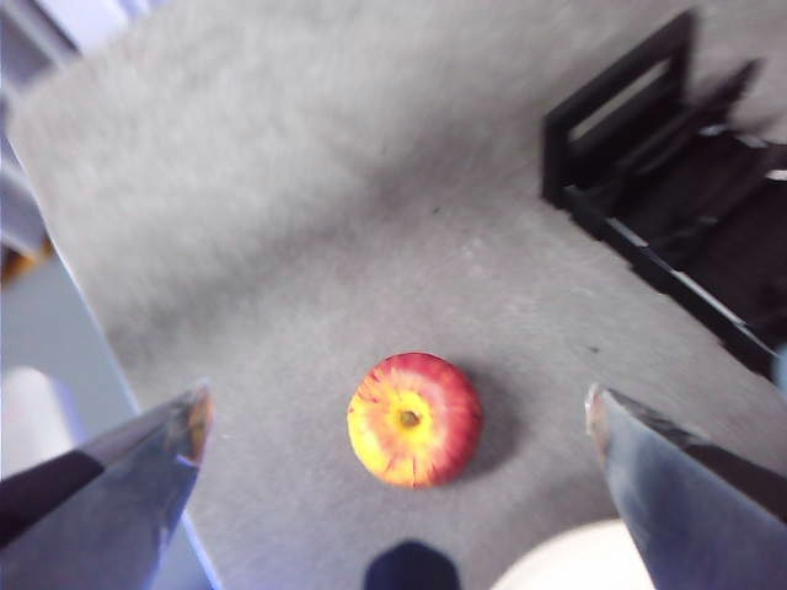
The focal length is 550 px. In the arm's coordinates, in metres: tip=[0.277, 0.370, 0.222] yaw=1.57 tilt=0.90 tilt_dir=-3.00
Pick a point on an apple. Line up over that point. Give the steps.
Apple: at (413, 412)
Where the gripper would land: (461, 519)
Offset right in the picture ≈ -0.017 m
Offset up in the picture ≈ 0.041 m
Picture right, in the arm's axes = (cos(yaw), sin(yaw)) = (cos(1.57), sin(1.57)) = (0.001, 1.000)
Picture up, in the arm's axes = (-sin(yaw), cos(yaw)) = (-1.000, 0.001)
Move = offset right × picture right + offset up × picture up = -0.017 × (0.001, 1.000) + 0.041 × (-1.000, 0.001) = (-0.041, -0.017) m
New position = tip + move = (0.277, 0.370) + (-0.041, -0.017) = (0.236, 0.353) m
Length of the move = √((-0.041)² + (-0.017)²) = 0.044 m
Lined up to begin with (within 0.02 m)? 0.044 ≥ 0.02, so no
